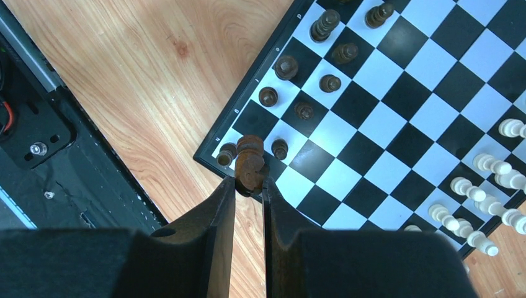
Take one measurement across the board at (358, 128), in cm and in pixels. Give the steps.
True size: about 25.5 cm
Edge pixels: (211, 128), (497, 128)
Size in the image = 497 - 211 = 286 px
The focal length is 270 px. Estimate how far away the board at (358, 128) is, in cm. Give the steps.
Depth = focal length * true size / size in the image = 270 * 25.5 / 286 = 24.1 cm
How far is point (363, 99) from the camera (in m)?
0.233
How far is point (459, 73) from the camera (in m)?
0.225
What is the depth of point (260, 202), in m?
0.277
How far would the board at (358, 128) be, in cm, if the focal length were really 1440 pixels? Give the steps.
Depth = focal length * true size / size in the image = 1440 * 25.5 / 286 = 128.4 cm
